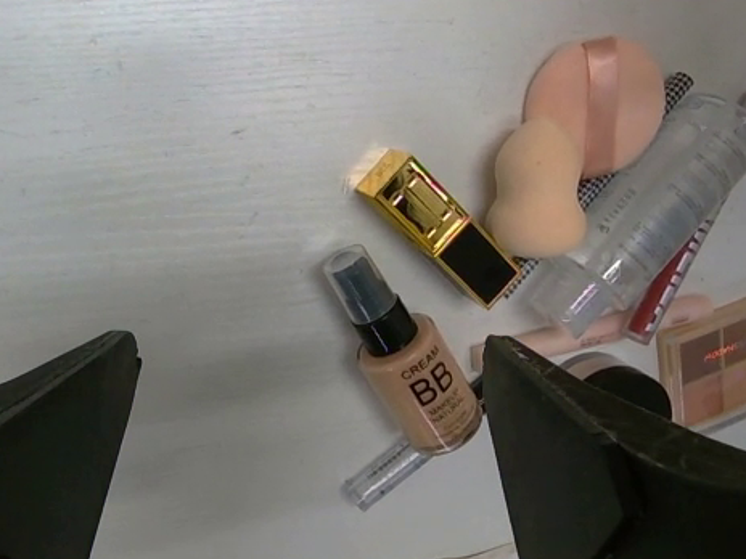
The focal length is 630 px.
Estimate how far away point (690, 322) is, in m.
0.323
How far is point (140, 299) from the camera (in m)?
0.250
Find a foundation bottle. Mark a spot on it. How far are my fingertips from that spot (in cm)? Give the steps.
Where the fingertips would meet: pixel (306, 348), depth ≈ 14.9 cm
Foundation bottle: pixel (407, 360), depth ≈ 25.2 cm
Forward = object depth − fingertip depth = 25.2 − 14.9 = 10.3 cm
Right of the fingertips ≈ 3.7 cm
Down from the fingertips ≈ 1.6 cm
Total distance = √(forward² + right² + down²) = √(10.3² + 3.7² + 1.6²) = 11.1 cm
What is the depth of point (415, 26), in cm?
25.0
